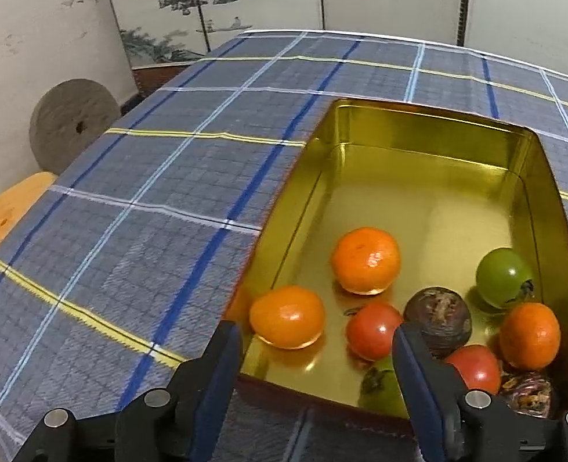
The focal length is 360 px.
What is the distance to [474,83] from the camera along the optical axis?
0.389 meters

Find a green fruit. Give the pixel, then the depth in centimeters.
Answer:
(504, 276), 17.1 centimeters

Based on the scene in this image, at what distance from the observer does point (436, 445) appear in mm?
65

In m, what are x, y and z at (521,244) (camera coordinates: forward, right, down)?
(0.217, 0.172, 0.010)

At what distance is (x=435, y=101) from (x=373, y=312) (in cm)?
29.8

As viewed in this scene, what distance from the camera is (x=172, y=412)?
2.84 inches

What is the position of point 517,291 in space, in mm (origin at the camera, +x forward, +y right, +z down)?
(166, 130, 34)

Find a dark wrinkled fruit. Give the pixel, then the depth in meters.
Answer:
(438, 314), 0.166 meters

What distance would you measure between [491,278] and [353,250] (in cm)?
8.2

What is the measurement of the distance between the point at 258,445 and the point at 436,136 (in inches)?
10.41

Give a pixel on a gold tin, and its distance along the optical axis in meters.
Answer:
(429, 113), 0.263 meters

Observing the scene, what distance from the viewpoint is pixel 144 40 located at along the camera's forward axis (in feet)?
4.511

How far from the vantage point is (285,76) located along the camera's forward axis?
0.440 meters

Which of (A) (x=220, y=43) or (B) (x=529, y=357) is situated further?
(A) (x=220, y=43)

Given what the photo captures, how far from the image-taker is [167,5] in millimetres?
1193

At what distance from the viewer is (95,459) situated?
0.063 metres

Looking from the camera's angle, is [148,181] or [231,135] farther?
[231,135]

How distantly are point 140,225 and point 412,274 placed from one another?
0.215 m

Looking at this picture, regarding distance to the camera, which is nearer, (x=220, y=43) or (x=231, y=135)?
(x=231, y=135)

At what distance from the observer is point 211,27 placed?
3.988 ft

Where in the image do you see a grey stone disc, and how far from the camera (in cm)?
(73, 121), 129.8 cm
